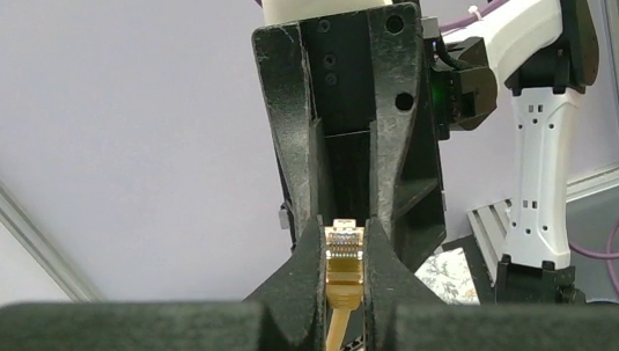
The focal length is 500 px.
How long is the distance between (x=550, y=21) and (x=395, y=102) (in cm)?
35.5

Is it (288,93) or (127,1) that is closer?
(288,93)

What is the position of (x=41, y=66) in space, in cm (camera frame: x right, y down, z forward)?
(-40.1, -16.4, 78.0)

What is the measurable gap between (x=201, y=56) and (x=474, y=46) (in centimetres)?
50.9

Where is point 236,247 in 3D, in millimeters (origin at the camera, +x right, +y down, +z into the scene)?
(-131, 131, 936)

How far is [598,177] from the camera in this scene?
79.5cm

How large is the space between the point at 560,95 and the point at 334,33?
38.2 cm

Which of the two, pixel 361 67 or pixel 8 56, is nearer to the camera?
pixel 361 67

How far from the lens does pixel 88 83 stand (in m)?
0.791

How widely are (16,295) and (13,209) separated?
0.477ft

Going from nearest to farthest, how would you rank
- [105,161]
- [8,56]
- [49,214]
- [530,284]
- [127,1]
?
[530,284], [127,1], [8,56], [105,161], [49,214]

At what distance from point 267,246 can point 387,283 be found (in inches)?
33.53

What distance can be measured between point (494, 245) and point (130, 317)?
81.6 cm

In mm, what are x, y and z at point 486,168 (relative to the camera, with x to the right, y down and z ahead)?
(307, -12, 836)

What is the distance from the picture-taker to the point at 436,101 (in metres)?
0.316

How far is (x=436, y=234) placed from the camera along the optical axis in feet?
0.692

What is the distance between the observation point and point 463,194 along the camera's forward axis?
86.4 centimetres

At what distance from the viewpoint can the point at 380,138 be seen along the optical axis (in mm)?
182

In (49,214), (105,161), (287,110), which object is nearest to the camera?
(287,110)

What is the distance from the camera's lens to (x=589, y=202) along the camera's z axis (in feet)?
2.514

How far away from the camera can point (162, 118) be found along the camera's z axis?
81.6 cm

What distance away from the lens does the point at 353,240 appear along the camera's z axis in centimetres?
12.9
